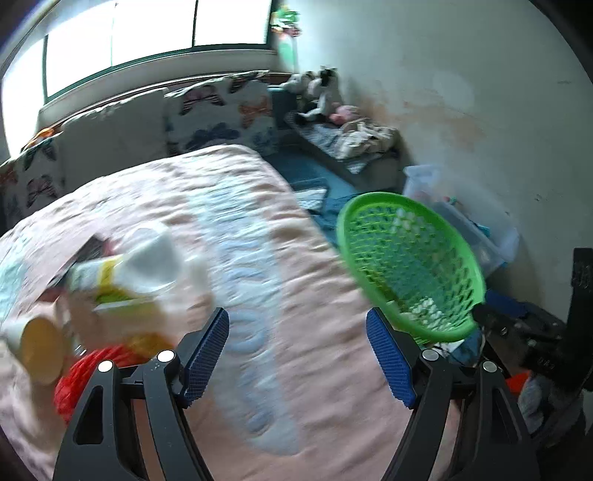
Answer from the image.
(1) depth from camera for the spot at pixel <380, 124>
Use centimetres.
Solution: The depth of the spot at pixel <380, 124> is 96.3 centimetres.
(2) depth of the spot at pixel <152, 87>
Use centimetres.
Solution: The z-distance from the camera to the spot at pixel <152, 87> is 95.0 centimetres.
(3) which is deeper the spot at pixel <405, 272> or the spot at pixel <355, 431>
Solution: From the camera's viewpoint, the farther of the spot at pixel <405, 272> and the spot at pixel <355, 431> is the spot at pixel <405, 272>.
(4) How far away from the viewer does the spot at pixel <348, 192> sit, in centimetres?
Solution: The distance between the lens and the spot at pixel <348, 192> is 94.4 centimetres.
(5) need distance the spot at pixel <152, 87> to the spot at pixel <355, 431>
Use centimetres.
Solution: The spot at pixel <152, 87> and the spot at pixel <355, 431> are 173.9 centimetres apart.
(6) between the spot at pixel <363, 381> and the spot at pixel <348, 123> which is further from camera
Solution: Checking the spot at pixel <363, 381> against the spot at pixel <348, 123>, the farther from the camera turns out to be the spot at pixel <348, 123>.
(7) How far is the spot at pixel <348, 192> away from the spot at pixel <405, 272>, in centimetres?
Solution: distance from the spot at pixel <348, 192> to the spot at pixel <405, 272> is roughly 57.3 centimetres
